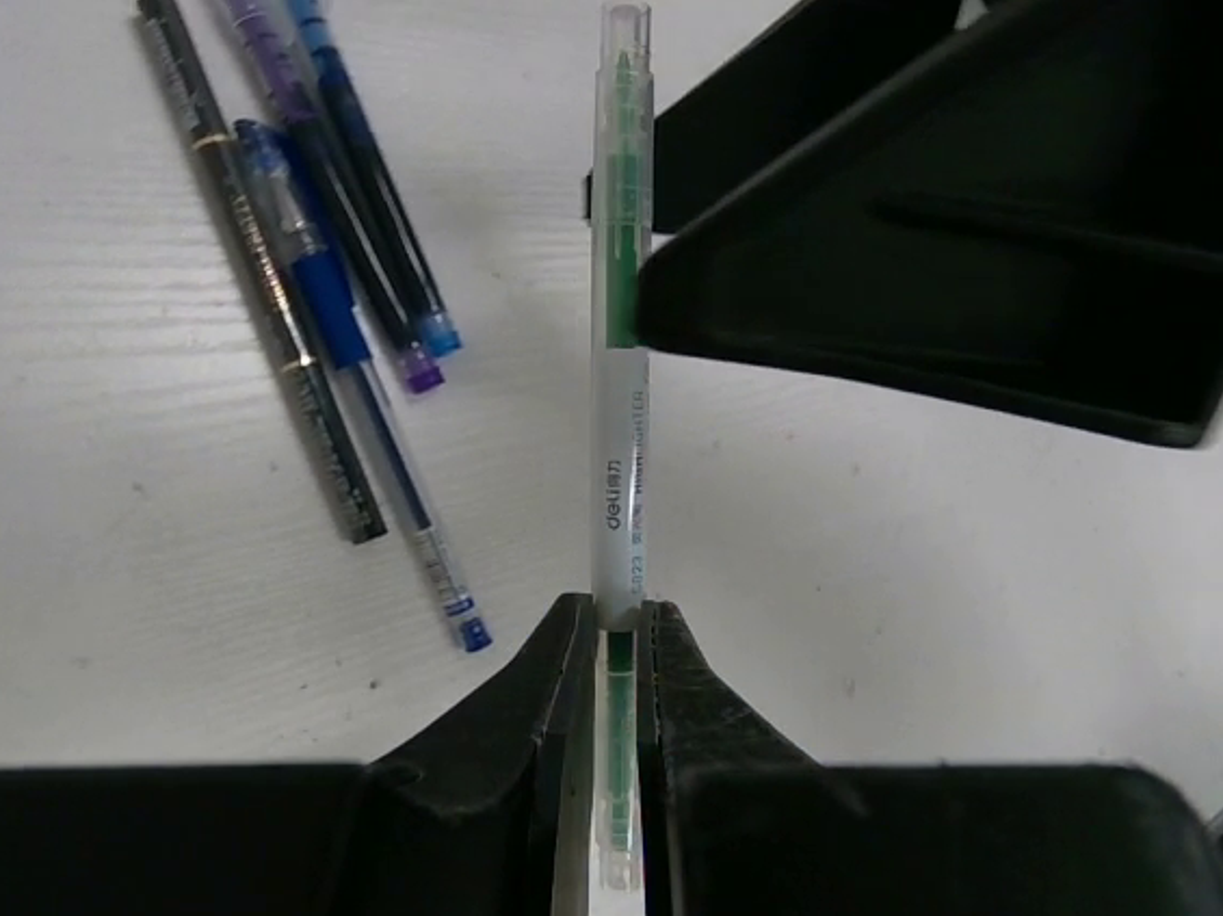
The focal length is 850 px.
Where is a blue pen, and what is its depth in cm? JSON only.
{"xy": [293, 232], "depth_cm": 21.4}
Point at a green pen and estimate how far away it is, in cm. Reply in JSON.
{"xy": [620, 215], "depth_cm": 13.7}
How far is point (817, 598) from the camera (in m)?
0.314
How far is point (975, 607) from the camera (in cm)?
36.6
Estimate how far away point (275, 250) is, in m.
0.214
